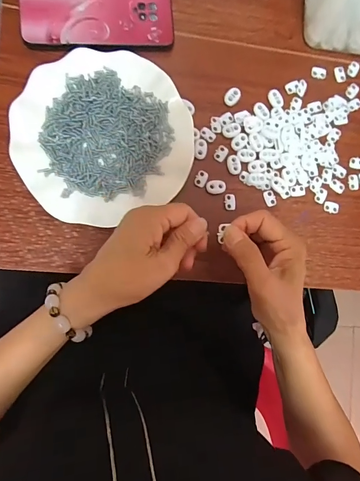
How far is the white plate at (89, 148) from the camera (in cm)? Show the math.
Opposite edges: (9, 137), (193, 137)
Real span ≈ 20.0 cm
Apparent span = 193 - 9 = 184 px
Focal length ≈ 330 px
Distance from the camera = focal length * real span / apparent span = 330 * 20.0 / 184 = 35.9 cm
